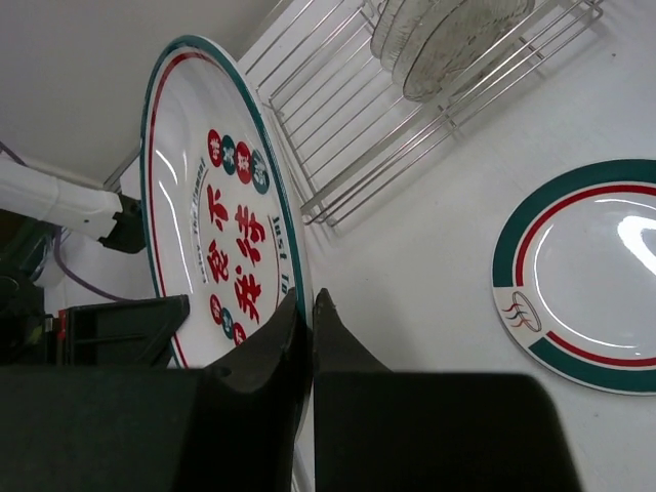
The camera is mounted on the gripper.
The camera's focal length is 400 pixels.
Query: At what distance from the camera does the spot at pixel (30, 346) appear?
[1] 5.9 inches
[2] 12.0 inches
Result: 2
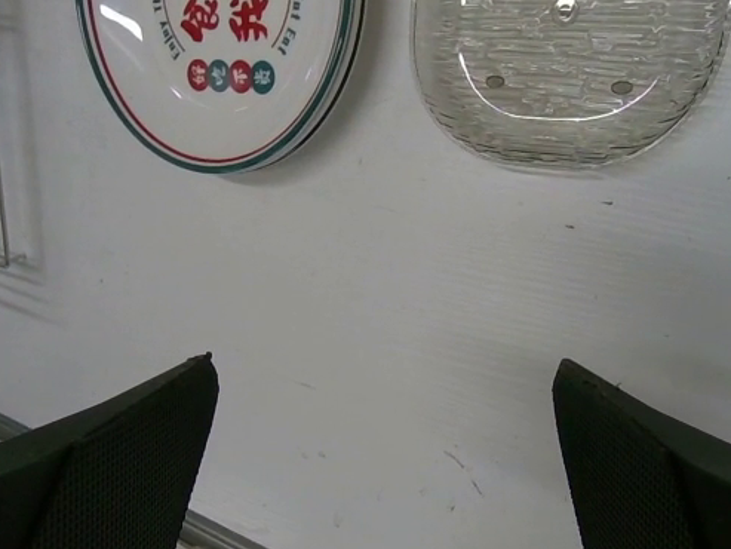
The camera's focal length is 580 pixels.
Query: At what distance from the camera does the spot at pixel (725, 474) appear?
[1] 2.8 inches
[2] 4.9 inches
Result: 1
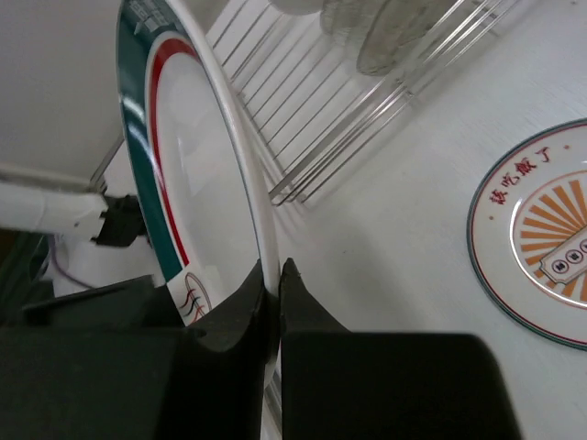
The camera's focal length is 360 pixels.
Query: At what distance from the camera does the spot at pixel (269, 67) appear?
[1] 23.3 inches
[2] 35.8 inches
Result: 1
